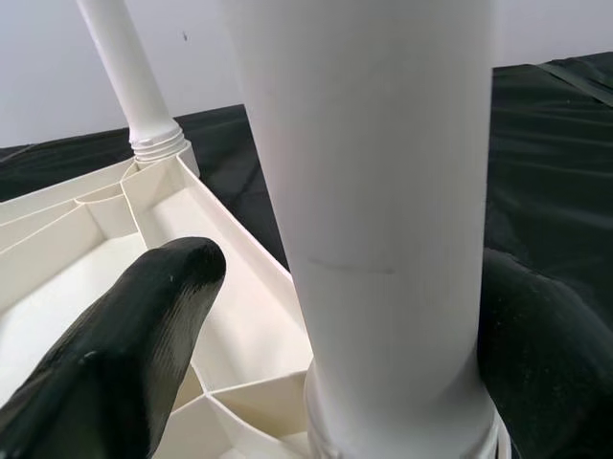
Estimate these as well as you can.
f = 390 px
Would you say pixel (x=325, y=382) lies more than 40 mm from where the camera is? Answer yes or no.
Yes.
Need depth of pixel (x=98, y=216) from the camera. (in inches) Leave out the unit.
13.0
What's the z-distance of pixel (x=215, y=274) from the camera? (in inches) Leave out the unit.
3.7
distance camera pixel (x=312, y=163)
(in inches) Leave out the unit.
2.2
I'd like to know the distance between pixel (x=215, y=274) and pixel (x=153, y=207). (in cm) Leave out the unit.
29.0
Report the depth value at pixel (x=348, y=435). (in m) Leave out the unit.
0.080
